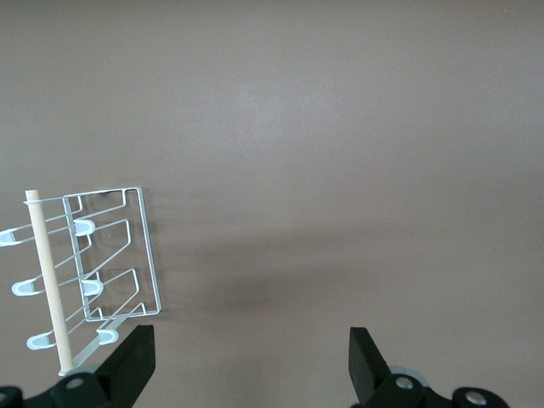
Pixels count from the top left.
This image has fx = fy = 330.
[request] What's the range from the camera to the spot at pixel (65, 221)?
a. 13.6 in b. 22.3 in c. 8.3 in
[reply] b
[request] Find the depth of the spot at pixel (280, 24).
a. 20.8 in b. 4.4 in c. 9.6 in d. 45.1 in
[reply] a
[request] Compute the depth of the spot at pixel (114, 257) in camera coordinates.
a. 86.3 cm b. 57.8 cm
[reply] b
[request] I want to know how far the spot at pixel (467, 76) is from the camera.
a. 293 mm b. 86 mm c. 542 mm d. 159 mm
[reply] c
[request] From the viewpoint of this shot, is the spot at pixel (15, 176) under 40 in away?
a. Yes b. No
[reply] a
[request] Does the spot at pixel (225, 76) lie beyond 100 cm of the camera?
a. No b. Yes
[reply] a
